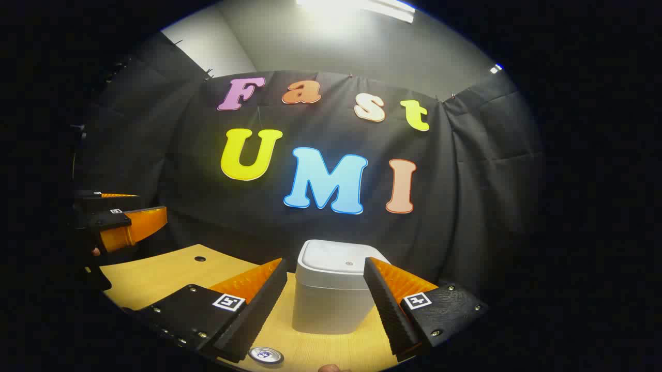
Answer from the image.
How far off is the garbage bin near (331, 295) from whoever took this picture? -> Its depth is about 24.4 cm.
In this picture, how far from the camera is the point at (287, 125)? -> It's 71.8 cm away.
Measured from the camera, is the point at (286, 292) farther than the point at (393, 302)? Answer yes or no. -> Yes
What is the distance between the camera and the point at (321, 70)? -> The depth is 77.1 cm.
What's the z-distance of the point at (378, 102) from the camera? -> I'd estimate 76.4 cm.
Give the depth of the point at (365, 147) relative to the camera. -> Approximately 73.3 cm.
